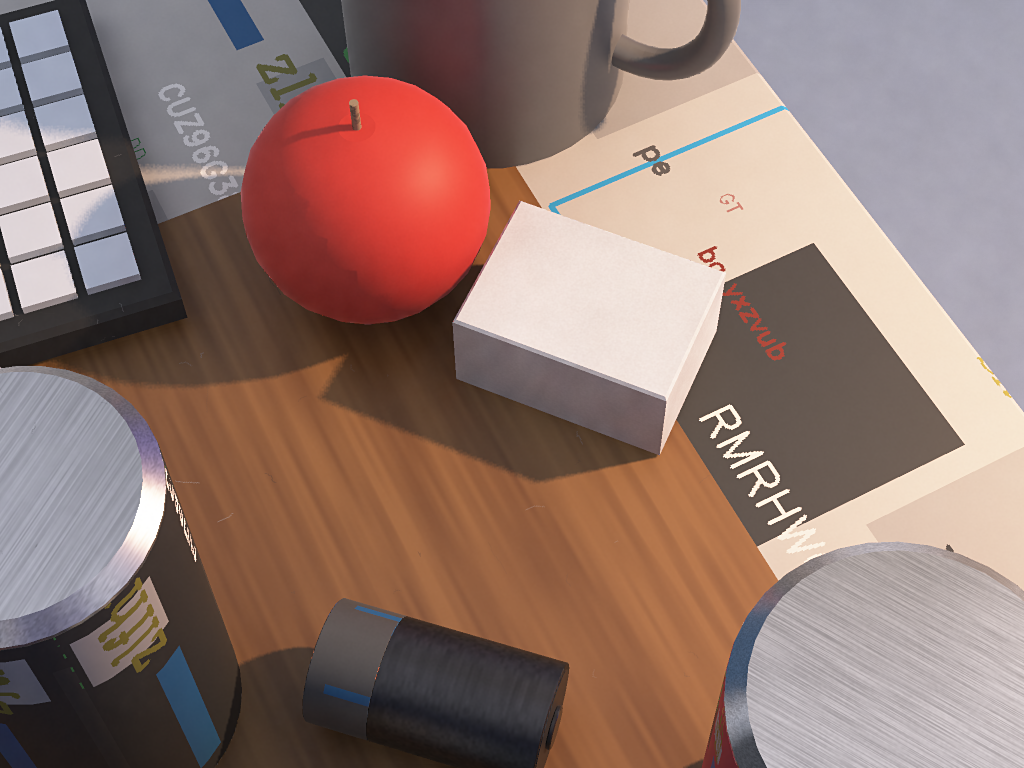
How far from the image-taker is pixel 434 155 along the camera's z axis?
1.593 ft

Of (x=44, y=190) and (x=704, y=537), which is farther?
(x=44, y=190)

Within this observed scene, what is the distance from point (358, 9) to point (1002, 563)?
245 millimetres

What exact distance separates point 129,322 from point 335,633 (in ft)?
0.432

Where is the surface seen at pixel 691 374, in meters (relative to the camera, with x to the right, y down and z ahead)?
(0.052, -0.003, 0.508)

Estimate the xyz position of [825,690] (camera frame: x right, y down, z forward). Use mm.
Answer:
(62, 61, 352)

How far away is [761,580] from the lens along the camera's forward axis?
19.08 inches

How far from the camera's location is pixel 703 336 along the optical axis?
503 millimetres

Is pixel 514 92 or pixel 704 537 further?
pixel 514 92

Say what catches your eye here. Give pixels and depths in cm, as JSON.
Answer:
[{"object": "box", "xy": [588, 326], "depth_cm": 49.0}]

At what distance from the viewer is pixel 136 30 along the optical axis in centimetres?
59.1

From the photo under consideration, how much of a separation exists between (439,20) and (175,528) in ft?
0.630

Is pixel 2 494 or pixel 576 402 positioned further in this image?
pixel 576 402

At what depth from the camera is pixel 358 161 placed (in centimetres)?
47.9

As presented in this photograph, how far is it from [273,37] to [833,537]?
25.1cm

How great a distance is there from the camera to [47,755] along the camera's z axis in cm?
40.2

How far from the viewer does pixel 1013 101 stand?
5.618 feet

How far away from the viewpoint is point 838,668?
1.161 ft
